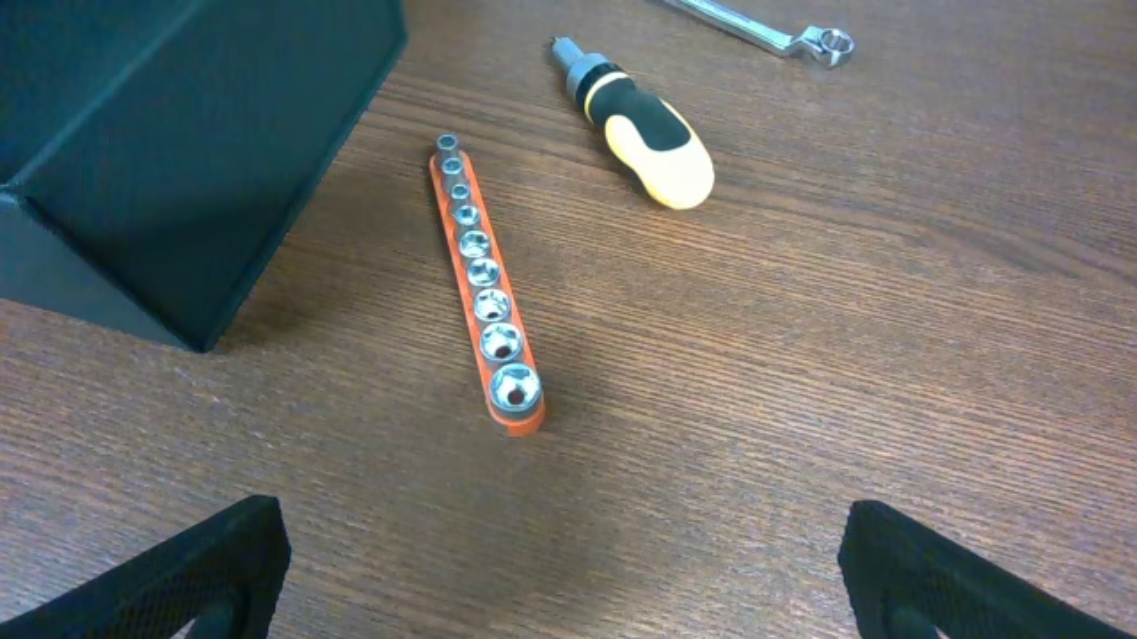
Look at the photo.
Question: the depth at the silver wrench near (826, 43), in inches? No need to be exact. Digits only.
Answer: 11

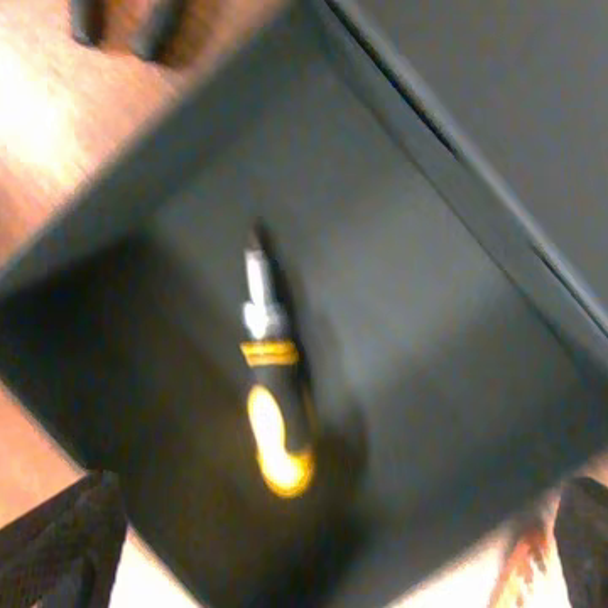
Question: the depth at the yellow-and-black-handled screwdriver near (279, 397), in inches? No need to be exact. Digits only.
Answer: 10

